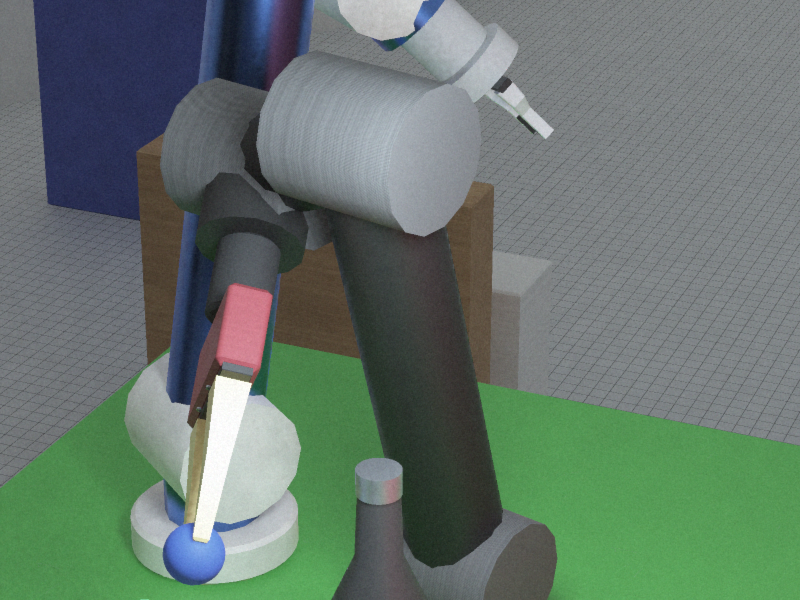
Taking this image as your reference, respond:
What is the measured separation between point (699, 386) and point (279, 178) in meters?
2.110

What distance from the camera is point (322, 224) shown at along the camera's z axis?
150.4 cm

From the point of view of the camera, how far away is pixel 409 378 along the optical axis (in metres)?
1.479

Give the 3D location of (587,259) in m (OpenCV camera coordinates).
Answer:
(0.338, -0.073, 3.877)

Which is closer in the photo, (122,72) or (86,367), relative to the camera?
(86,367)

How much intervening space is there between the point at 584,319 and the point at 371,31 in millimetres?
1942

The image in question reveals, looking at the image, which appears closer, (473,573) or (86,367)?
(473,573)

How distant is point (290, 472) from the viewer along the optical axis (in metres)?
1.784

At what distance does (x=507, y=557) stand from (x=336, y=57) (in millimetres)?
410

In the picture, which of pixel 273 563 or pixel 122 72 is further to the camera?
pixel 122 72

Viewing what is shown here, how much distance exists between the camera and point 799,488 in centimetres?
193.5

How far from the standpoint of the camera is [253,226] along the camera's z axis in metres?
1.463

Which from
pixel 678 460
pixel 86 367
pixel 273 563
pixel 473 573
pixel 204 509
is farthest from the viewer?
pixel 86 367

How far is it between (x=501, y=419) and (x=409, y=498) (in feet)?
1.640

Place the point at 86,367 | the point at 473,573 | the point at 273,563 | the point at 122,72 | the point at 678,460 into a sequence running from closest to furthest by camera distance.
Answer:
the point at 473,573 < the point at 273,563 < the point at 678,460 < the point at 86,367 < the point at 122,72

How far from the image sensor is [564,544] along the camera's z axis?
1847 millimetres

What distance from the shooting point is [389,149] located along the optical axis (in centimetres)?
133.4

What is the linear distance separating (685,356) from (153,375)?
6.057 ft

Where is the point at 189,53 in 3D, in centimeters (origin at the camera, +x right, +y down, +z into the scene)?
(-37.6, -44.0, 383.9)

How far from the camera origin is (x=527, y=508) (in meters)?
1.901

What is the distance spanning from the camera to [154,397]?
178.8cm

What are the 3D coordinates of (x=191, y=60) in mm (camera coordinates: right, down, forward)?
(-373, -428, 3843)

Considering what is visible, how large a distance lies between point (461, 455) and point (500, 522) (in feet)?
0.305
